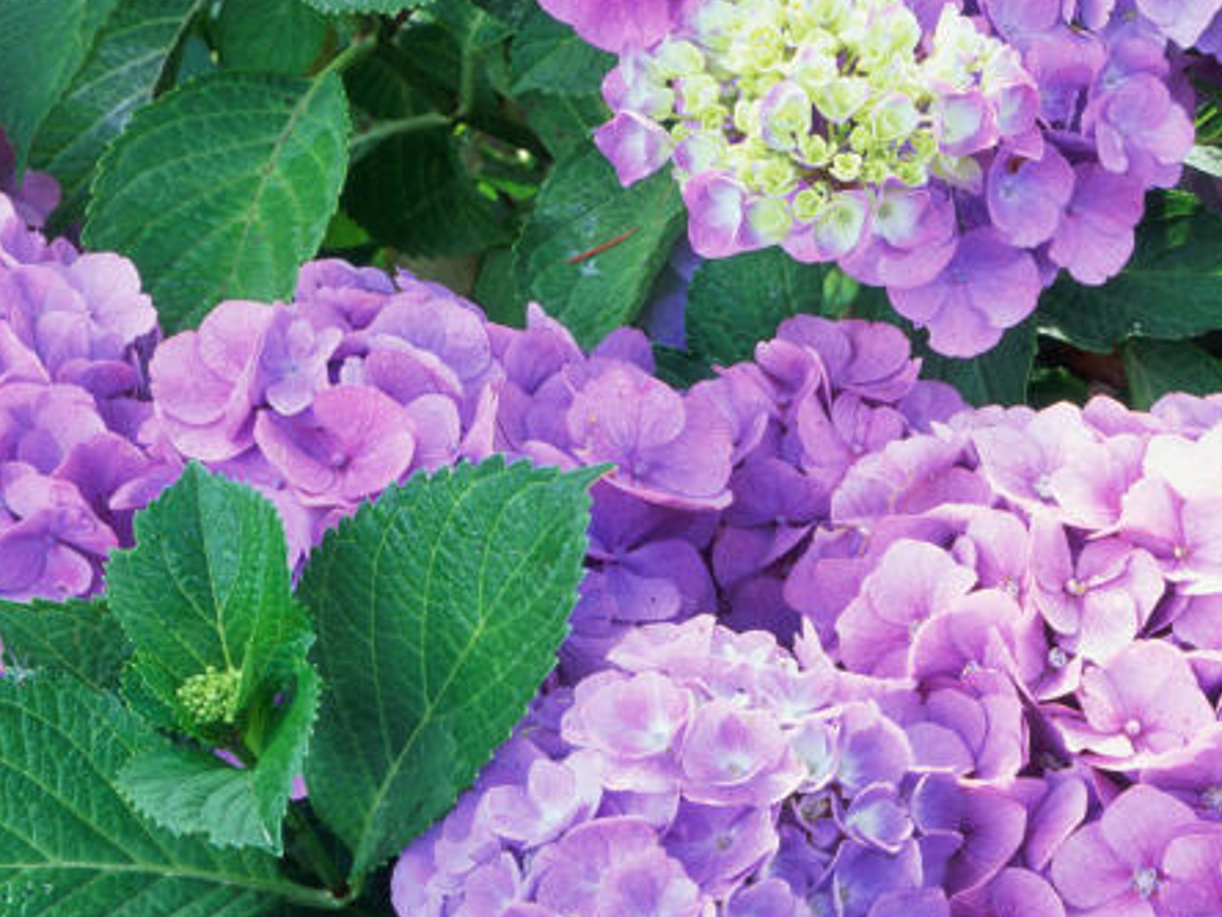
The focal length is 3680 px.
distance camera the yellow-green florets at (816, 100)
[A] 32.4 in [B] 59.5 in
[A] 32.4 in
